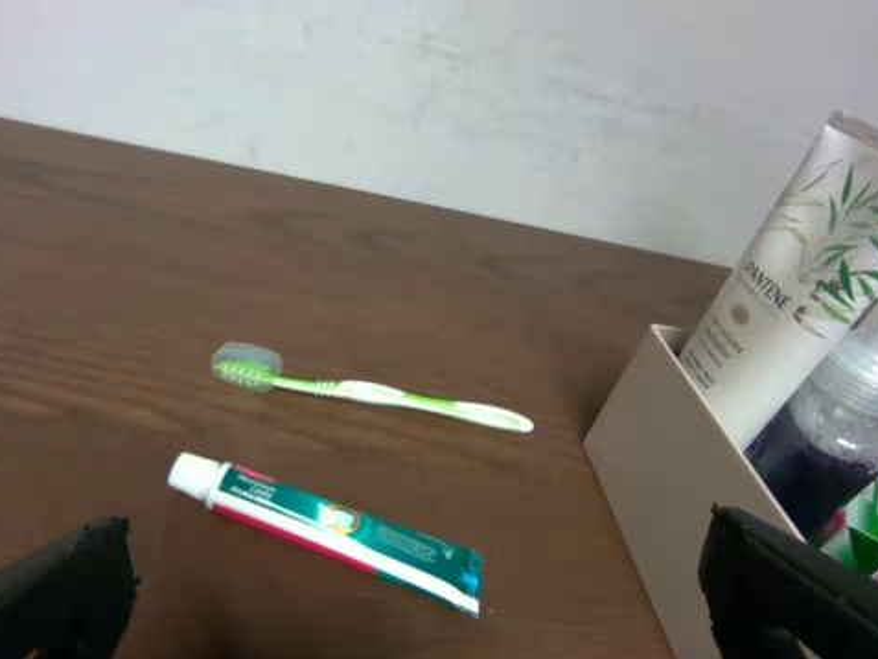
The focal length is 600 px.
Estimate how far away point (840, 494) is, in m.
0.265
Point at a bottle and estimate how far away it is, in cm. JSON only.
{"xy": [820, 451], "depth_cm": 25.9}
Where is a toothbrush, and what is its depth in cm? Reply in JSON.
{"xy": [247, 365], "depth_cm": 33.2}
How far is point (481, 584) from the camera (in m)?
0.267
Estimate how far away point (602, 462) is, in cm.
34.0
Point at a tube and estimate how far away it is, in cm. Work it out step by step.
Location: (873, 192)
Opposite edges: (762, 225), (861, 313)
Span in the image = √((861 − 762)² + (313 − 225)²) = 132 px
Physical span ≈ 5.3 cm
Distance from the camera = focal length × physical span ÷ span in the image = 600 × 5.3 ÷ 132 = 24.1 cm
